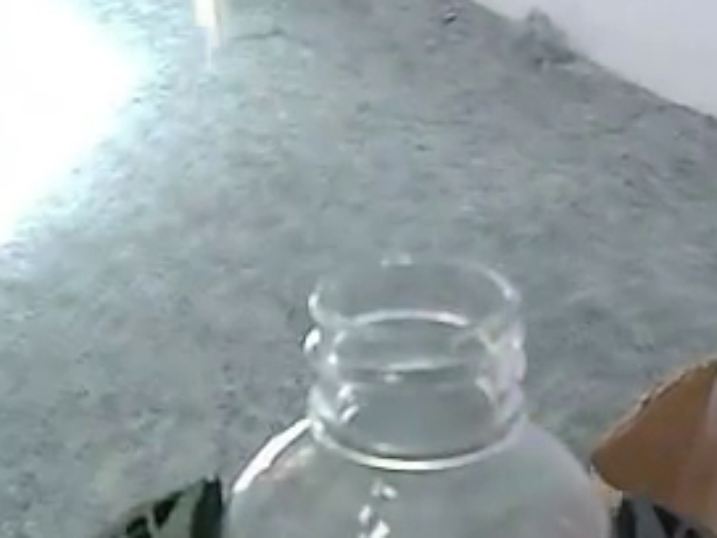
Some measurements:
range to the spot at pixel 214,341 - 0.353 metres.
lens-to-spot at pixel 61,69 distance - 0.480 metres.
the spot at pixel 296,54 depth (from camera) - 0.517 metres.
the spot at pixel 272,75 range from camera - 0.498 metres.
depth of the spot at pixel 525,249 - 0.411 metres.
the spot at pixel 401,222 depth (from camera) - 0.417 metres.
